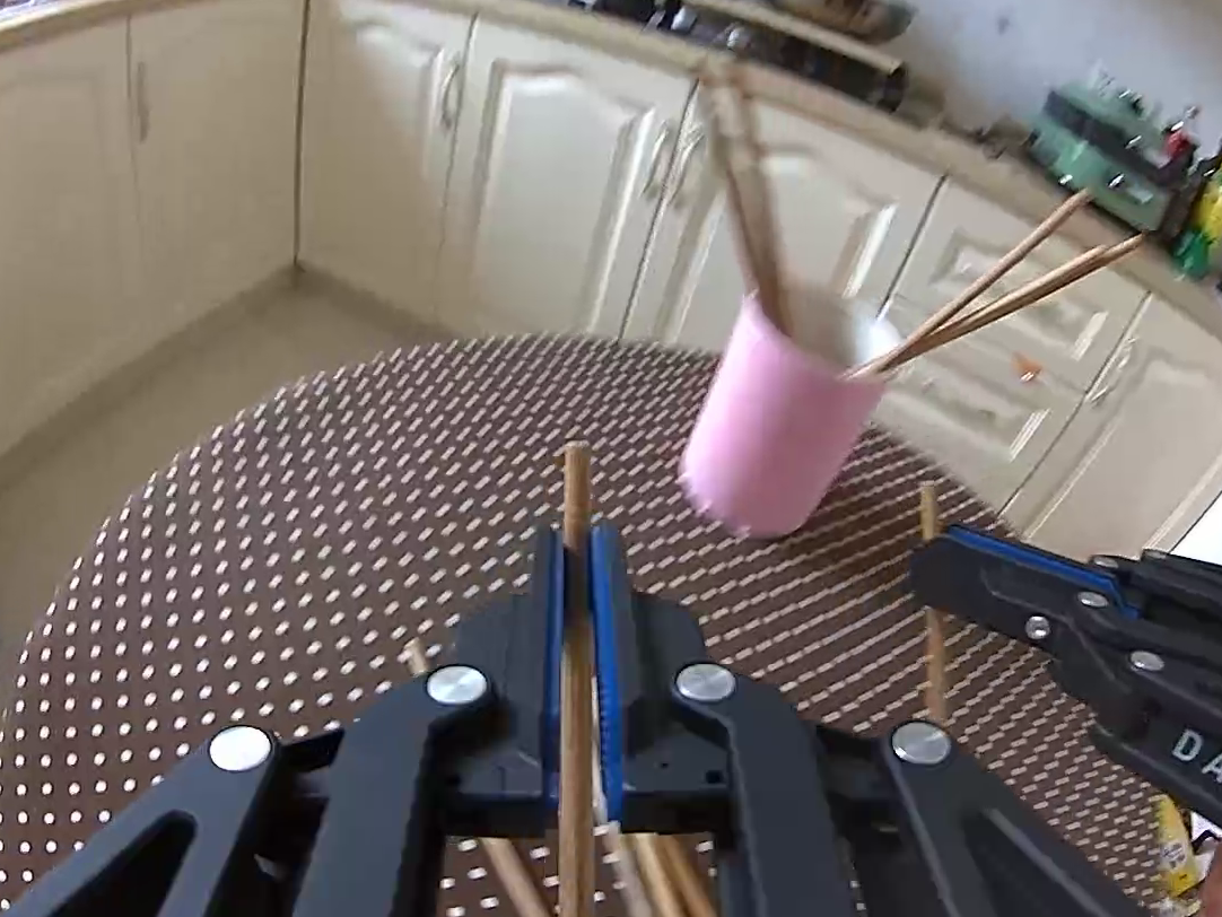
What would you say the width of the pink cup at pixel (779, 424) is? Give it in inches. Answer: 3.1 in
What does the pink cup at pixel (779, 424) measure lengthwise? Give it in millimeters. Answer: 136 mm
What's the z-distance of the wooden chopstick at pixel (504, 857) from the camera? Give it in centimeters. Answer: 20.6 cm
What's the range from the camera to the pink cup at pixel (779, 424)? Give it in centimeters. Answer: 31.7 cm
